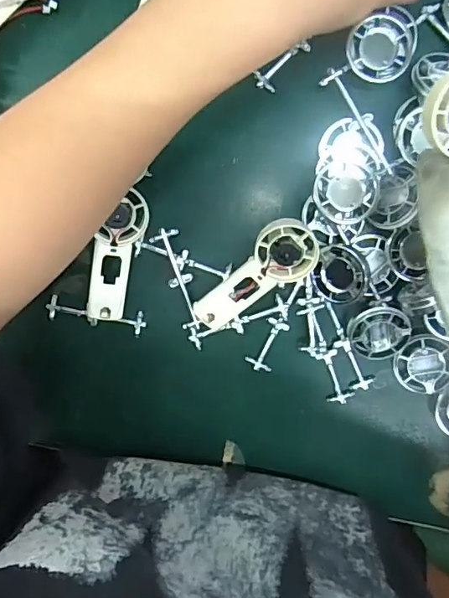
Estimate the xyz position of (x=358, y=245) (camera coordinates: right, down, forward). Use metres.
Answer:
(0.086, -0.034, 0.318)

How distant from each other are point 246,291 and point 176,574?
0.166 metres

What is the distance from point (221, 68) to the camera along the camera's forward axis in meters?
0.215

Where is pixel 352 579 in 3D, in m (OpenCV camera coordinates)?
(0.068, 0.149, 0.266)

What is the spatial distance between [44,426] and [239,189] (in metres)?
0.229

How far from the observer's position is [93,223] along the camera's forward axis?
260mm

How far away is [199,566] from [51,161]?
22.7 cm

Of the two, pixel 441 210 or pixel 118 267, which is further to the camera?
pixel 118 267

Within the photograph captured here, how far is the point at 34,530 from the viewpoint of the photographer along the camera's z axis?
0.248 meters

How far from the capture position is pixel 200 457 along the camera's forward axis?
0.366m

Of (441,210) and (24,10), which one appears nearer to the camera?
(441,210)

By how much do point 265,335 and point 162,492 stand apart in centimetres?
12.2

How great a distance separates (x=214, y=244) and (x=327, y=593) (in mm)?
212

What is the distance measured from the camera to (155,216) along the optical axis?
1.101 ft

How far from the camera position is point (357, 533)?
0.311m

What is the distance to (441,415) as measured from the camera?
330mm

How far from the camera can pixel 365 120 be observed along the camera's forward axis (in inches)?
11.66

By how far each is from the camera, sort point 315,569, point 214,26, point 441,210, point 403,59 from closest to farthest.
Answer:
point 214,26
point 441,210
point 315,569
point 403,59

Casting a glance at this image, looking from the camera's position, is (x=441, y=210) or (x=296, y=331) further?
(x=296, y=331)

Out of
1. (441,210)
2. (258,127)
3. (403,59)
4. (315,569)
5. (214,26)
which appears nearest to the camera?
(214,26)

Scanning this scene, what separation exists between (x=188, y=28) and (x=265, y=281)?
15.7 cm

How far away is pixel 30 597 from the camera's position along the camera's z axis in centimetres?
21.0

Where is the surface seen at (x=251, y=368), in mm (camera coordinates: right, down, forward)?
(19, 48, 344)
